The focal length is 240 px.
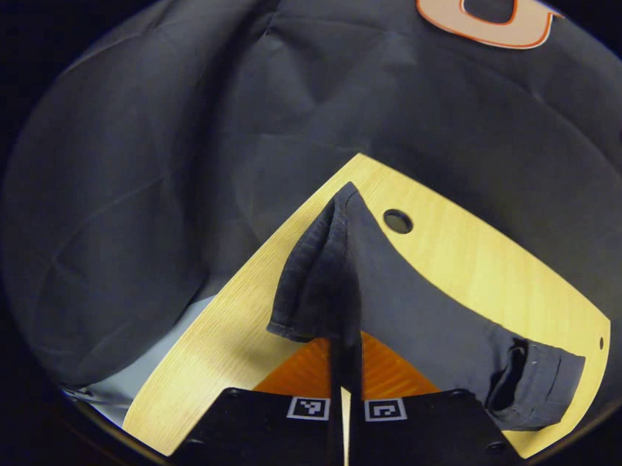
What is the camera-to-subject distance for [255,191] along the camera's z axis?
65.7 cm

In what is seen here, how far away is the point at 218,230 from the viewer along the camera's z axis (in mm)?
752

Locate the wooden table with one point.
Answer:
[501, 261]

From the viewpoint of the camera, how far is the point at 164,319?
2.309 ft

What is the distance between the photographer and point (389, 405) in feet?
0.195

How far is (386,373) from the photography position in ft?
0.289

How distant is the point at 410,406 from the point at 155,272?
2.440 ft

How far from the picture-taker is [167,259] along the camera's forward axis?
2.028 ft

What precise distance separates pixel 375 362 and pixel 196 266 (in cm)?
79.0

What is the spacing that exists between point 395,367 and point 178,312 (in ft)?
3.014

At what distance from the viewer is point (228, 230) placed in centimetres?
76.6

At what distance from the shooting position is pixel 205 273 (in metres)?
0.813

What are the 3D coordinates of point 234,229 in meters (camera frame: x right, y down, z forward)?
(-0.263, -0.015, 0.775)

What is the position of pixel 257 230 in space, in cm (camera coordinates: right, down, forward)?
(-18.3, -1.2, 78.5)
